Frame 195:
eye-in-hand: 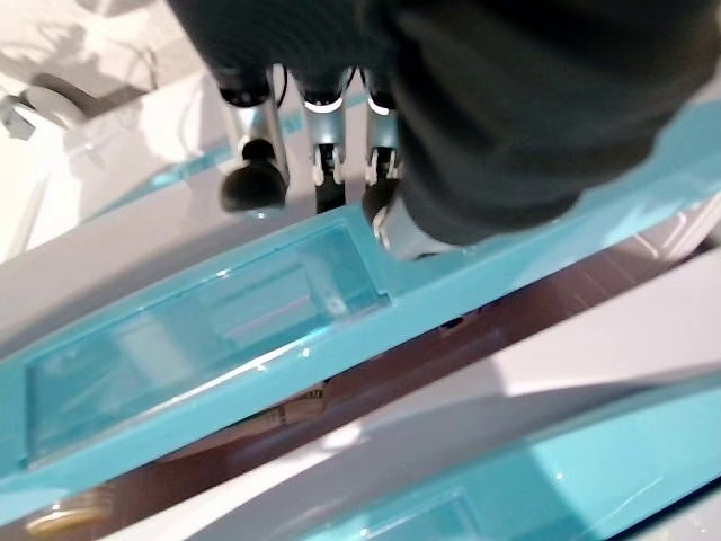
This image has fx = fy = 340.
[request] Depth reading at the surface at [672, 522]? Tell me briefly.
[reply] 3.3 in, roughly.
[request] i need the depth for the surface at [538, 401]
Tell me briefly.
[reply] I'd estimate 4.2 in.
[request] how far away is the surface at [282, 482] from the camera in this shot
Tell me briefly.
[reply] The camera is 4.3 in from the surface at [282, 482].
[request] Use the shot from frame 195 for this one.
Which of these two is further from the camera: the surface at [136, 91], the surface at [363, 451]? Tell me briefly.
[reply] The surface at [136, 91] is the more distant one.
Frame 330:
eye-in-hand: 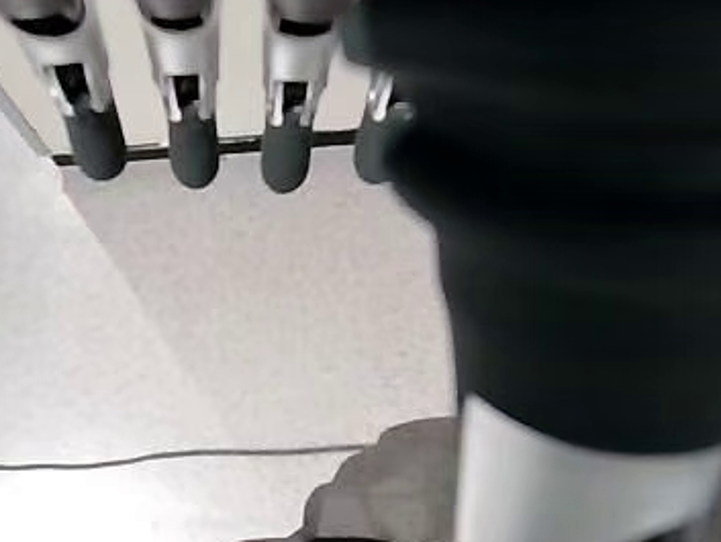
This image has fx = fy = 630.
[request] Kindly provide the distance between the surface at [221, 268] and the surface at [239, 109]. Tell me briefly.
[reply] Looks like 5.5 in.
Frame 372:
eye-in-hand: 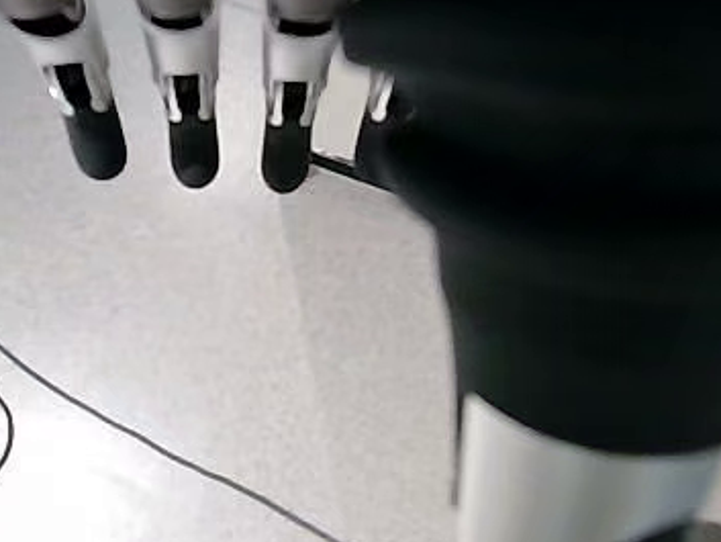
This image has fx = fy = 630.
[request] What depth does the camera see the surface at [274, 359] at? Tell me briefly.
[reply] About 22.2 in.
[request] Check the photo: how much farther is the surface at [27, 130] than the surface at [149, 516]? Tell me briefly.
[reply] 5.1 in more distance.
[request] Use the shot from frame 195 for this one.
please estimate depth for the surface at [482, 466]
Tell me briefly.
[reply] 3.8 in.
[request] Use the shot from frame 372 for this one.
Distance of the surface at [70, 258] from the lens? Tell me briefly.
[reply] Somewhere near 22.2 in.
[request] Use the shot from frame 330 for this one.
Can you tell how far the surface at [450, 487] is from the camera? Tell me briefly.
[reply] I'd say 21.4 in.
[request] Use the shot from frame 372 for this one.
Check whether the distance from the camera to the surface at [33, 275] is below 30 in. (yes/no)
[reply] yes
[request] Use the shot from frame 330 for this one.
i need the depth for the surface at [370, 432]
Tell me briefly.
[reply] 22.0 in from the camera.
